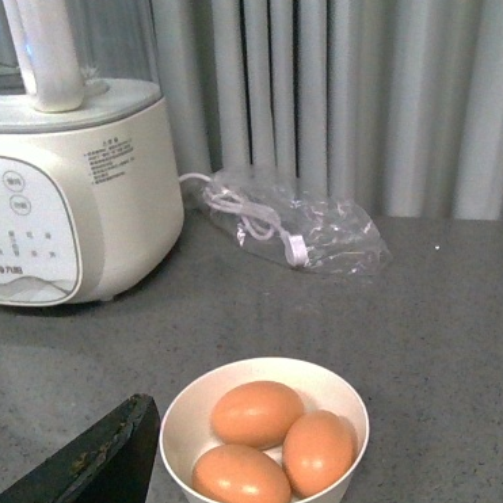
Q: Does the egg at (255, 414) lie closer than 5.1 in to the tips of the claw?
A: no
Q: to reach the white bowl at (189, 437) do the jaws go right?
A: no
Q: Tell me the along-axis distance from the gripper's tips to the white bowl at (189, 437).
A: about 16.4 cm
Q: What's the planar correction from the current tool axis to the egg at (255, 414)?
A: 5.0 cm left, 16.0 cm down
